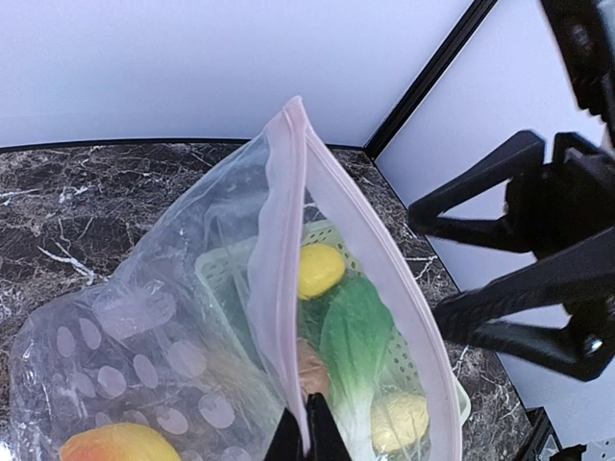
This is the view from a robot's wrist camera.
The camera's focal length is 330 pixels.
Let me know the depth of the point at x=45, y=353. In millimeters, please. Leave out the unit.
229
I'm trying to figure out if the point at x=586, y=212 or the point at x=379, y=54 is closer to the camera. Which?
point at x=586, y=212
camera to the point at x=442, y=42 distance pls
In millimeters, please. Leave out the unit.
582
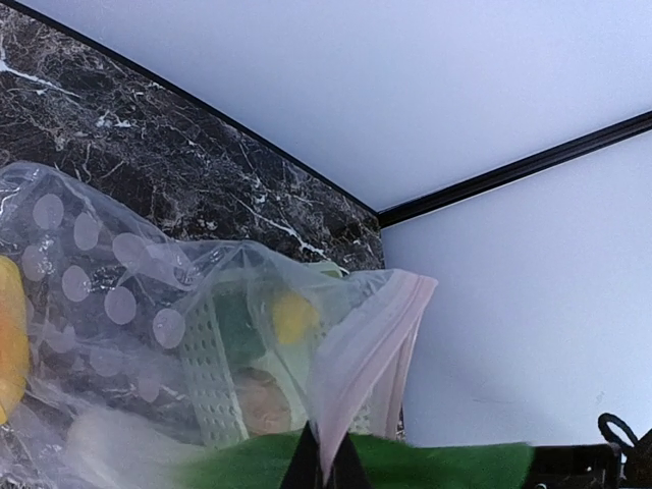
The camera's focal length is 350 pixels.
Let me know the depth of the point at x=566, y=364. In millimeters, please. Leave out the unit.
524
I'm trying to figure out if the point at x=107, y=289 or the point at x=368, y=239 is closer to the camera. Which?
point at x=107, y=289
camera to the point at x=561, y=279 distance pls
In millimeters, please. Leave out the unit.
576
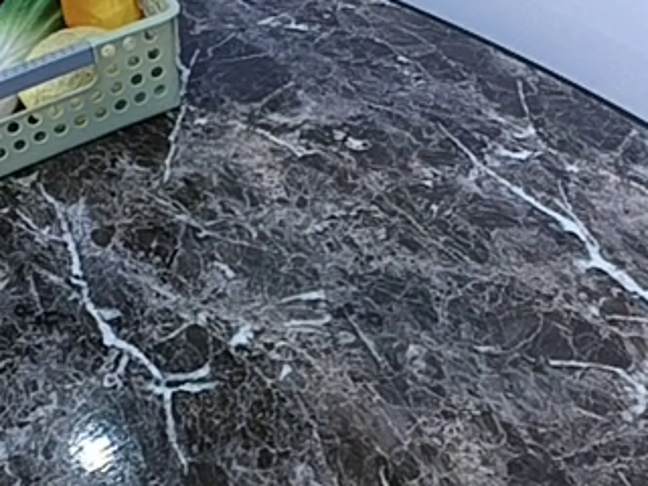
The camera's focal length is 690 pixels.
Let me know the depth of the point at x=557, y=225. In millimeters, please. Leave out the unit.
404
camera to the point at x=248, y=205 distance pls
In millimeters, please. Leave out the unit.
416
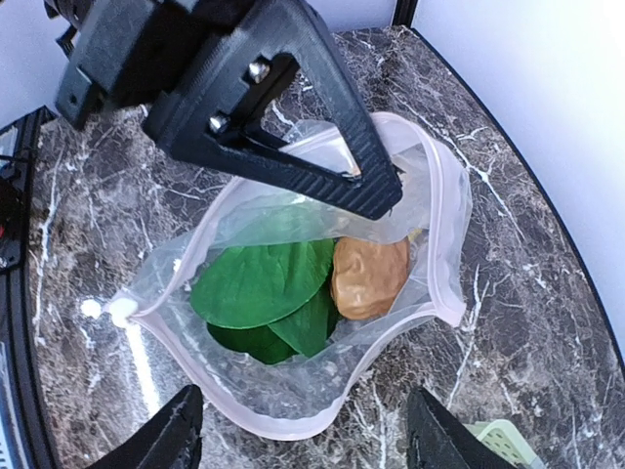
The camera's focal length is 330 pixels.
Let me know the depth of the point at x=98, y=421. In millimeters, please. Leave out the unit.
272
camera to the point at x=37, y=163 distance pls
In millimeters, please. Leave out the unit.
402
